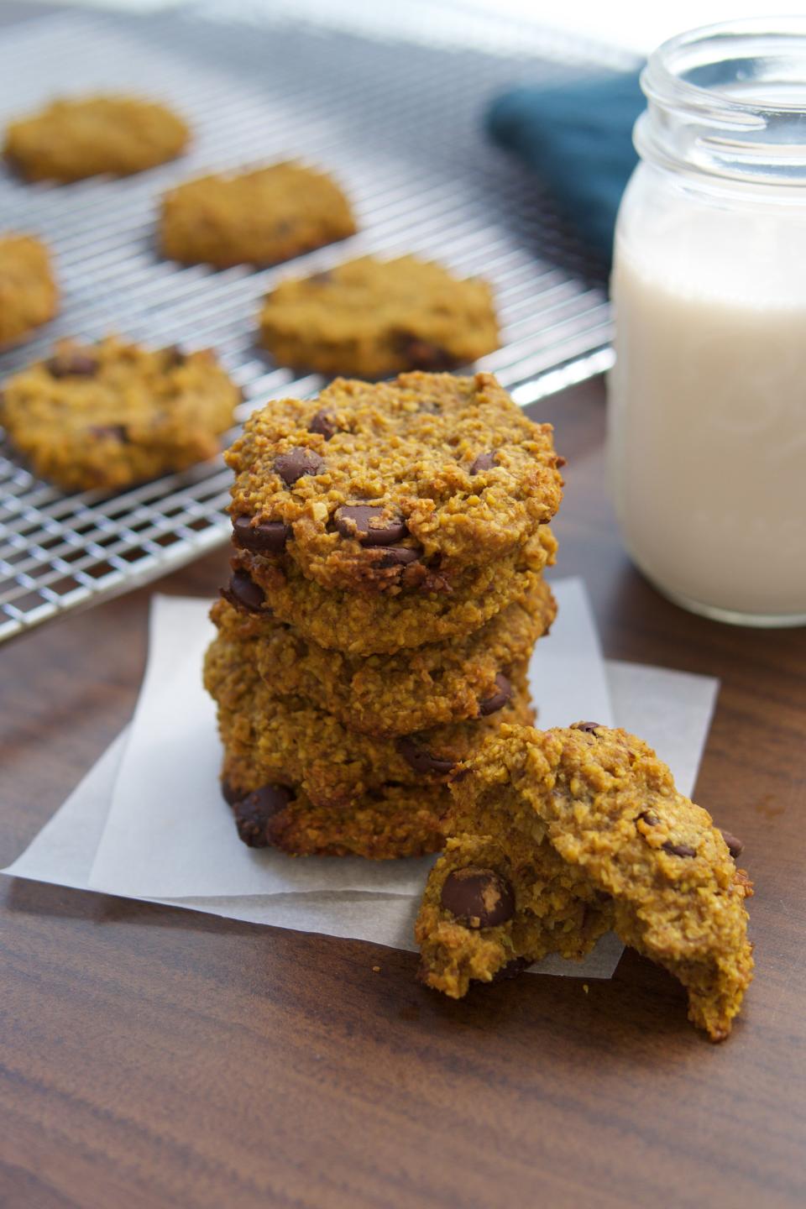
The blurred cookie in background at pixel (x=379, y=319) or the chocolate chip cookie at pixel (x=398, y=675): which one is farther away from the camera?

The blurred cookie in background

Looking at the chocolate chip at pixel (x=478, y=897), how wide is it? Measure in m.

0.014 metres

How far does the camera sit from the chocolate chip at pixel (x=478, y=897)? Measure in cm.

35.7 centimetres

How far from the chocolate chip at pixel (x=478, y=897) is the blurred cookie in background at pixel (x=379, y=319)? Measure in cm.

24.2 centimetres

